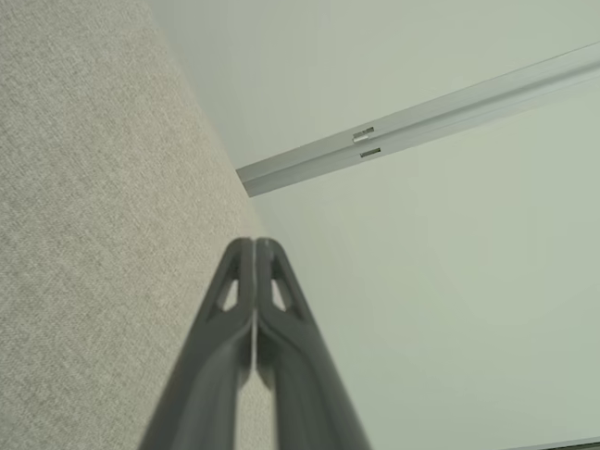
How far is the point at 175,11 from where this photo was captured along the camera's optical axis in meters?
0.658

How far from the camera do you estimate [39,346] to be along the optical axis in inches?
6.63

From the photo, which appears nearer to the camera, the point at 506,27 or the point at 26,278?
the point at 26,278

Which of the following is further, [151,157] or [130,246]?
[151,157]

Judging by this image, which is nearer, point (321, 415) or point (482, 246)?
point (321, 415)

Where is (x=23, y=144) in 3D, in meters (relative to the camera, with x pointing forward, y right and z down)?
(0.185, -0.122, -0.036)

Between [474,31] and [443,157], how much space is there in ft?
0.675

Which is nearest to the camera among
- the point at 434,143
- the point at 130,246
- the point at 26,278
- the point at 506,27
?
the point at 26,278

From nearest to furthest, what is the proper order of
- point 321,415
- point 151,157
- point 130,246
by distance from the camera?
point 321,415, point 130,246, point 151,157

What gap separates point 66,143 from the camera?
210mm

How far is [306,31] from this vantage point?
0.675 metres

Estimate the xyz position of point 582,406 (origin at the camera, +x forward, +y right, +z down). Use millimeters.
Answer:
(1155, 682, 440)

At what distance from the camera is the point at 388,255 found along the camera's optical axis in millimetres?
920

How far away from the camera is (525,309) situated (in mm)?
987

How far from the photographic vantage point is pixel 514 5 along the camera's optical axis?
2.135ft

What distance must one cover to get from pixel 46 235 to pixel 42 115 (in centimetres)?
6.0

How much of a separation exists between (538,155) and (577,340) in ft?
1.584

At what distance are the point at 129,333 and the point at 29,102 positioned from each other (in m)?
0.122

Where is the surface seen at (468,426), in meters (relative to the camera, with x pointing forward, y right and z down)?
(1.211, 0.433, 0.520)

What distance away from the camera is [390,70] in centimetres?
70.6

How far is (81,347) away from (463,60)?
26.73 inches

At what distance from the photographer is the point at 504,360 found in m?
1.074

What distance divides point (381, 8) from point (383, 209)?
348mm
